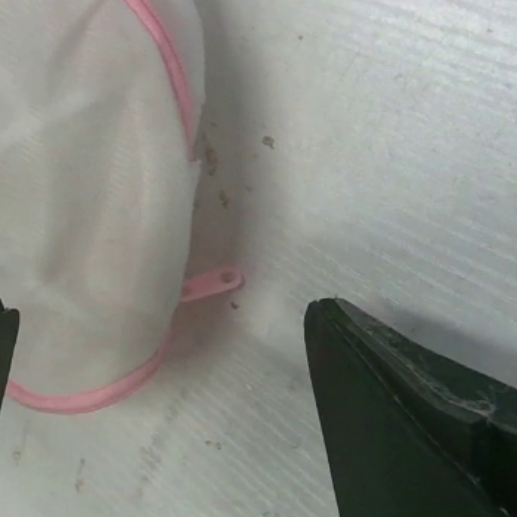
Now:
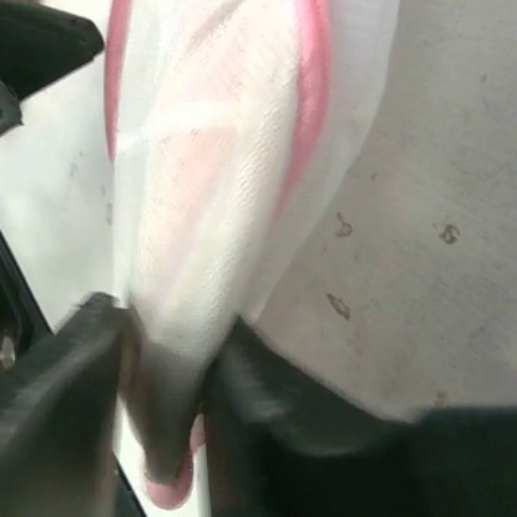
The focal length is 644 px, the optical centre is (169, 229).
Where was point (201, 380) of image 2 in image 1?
moved
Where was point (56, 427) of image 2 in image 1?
on the gripper
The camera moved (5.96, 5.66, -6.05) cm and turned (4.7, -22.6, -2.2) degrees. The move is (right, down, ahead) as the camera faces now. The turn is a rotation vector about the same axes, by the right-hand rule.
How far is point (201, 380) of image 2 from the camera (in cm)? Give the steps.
Match in image 1: it moved, so can't triangulate
Estimated depth ≈ 12.0 cm
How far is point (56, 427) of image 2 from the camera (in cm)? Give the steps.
Match in image 1: it moves with the camera, so can't triangulate
Estimated depth ≈ 7.6 cm
